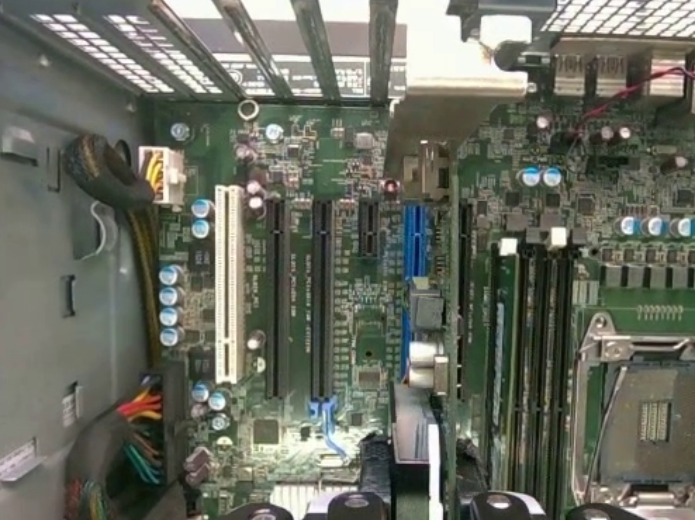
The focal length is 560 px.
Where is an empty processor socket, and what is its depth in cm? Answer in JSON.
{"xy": [657, 419], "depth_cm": 25.9}
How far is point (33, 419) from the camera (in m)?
0.173
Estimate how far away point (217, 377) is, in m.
0.240
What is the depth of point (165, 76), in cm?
20.9
